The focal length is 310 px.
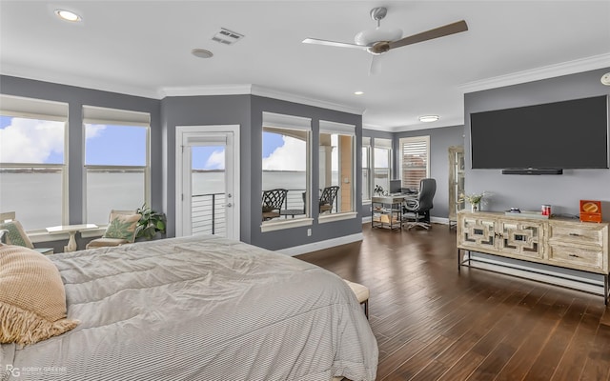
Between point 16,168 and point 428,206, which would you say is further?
point 428,206

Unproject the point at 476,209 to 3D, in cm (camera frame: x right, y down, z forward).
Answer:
(242, 26, 446)

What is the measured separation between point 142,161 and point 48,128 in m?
1.18

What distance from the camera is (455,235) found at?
6.71 m

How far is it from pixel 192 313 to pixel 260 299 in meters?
0.33

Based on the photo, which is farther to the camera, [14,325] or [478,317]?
[478,317]

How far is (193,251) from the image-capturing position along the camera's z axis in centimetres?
239

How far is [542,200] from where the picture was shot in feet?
13.2

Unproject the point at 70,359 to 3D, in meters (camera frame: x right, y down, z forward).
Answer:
(-0.80, 0.58, 1.08)

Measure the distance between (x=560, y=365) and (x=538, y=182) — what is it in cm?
262

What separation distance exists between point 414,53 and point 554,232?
2540 millimetres

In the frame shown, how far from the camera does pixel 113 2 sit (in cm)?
236

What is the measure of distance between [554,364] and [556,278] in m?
2.09

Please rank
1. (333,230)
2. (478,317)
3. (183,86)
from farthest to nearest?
(333,230) → (183,86) → (478,317)

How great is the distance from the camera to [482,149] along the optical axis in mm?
4375

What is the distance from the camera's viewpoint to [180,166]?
4.66 metres

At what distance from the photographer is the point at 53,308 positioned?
129cm

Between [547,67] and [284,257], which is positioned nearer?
[284,257]

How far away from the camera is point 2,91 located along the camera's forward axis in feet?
12.1

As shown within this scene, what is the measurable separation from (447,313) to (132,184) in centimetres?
452

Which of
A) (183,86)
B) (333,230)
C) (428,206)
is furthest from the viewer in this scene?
(428,206)

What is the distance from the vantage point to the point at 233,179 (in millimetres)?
4656

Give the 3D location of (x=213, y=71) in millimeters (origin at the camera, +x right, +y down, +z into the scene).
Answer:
(-1134, -1478, 3924)
